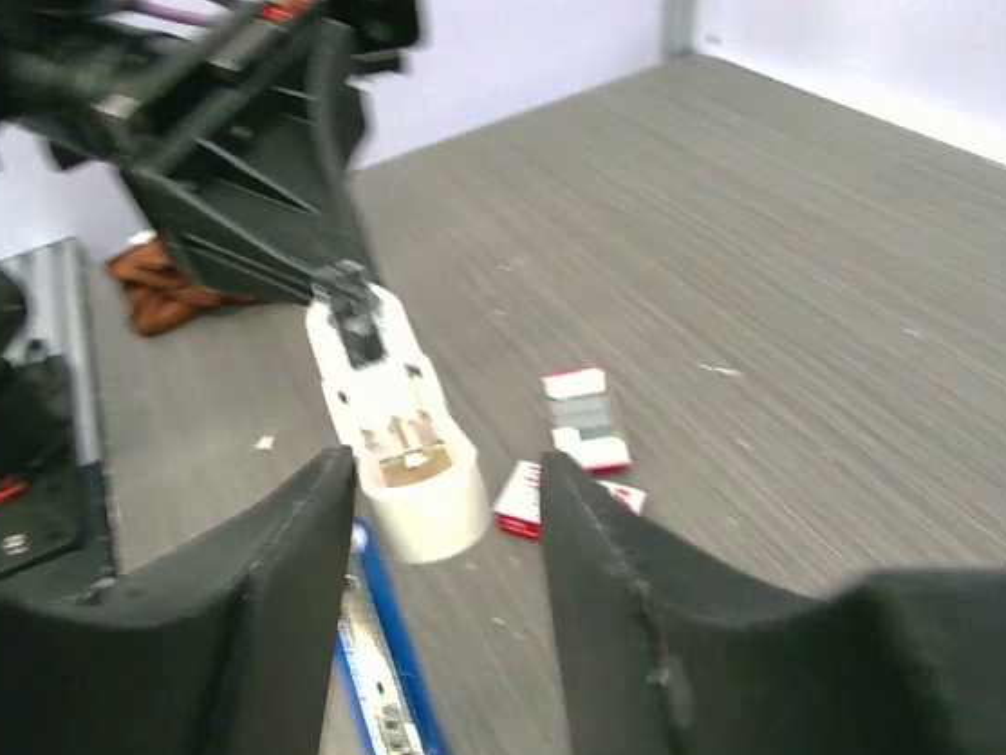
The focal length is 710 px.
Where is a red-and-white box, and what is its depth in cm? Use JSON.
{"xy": [584, 412], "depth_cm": 42.5}
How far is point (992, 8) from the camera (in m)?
0.545
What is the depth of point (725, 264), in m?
0.519
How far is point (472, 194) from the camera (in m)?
0.650
